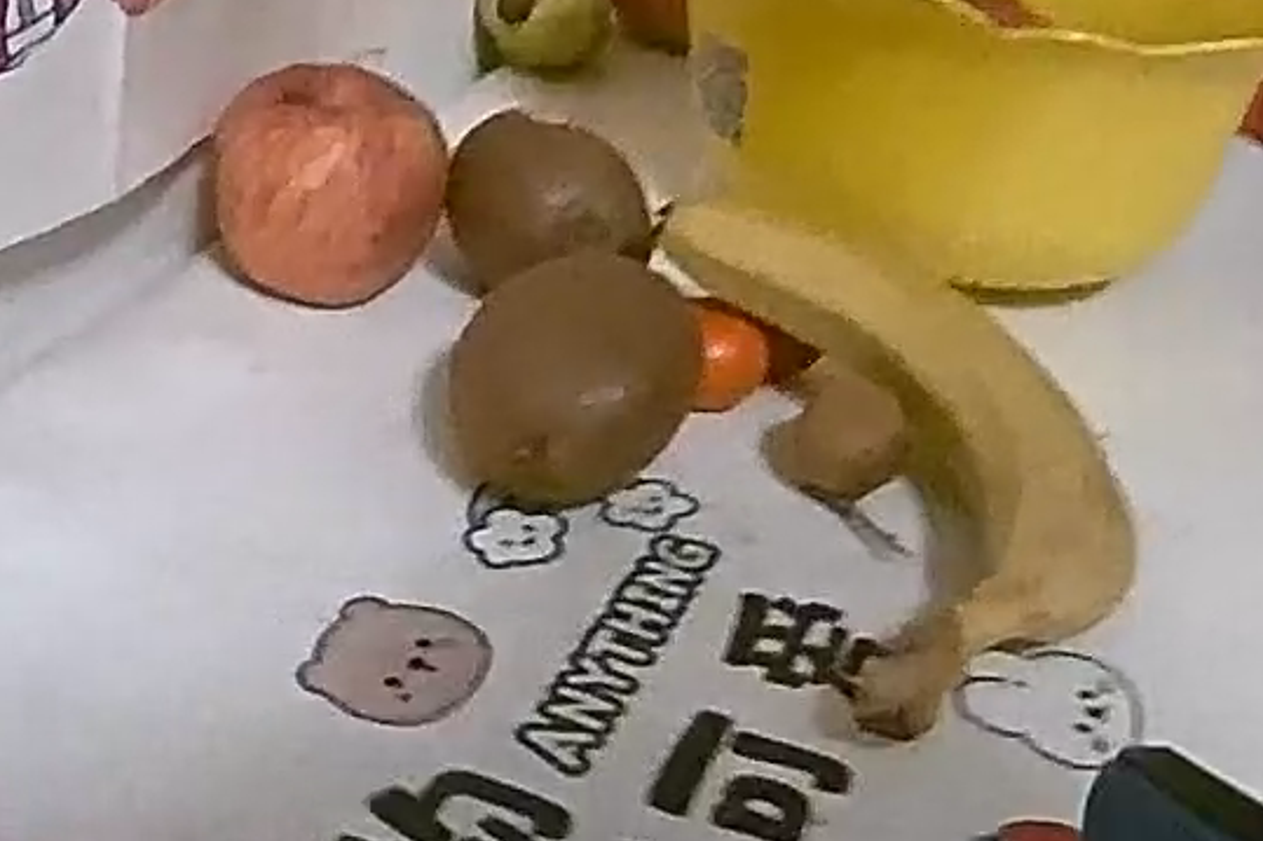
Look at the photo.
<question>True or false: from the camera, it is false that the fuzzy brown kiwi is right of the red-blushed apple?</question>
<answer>false</answer>
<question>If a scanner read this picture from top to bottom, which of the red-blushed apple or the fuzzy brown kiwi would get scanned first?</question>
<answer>the red-blushed apple</answer>
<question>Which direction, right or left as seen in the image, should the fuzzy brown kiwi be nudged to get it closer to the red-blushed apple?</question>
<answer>left</answer>
